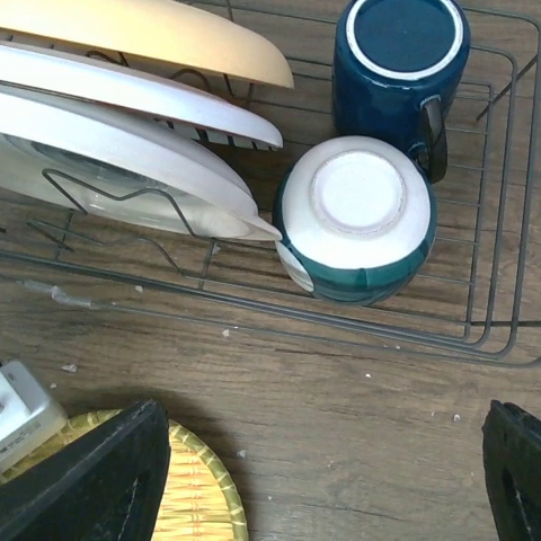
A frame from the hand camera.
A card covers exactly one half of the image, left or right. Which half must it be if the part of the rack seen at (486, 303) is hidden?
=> right
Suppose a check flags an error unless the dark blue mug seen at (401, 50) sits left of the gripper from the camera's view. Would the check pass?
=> no
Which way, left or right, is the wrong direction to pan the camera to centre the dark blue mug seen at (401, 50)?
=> left
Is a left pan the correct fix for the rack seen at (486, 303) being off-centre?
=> no
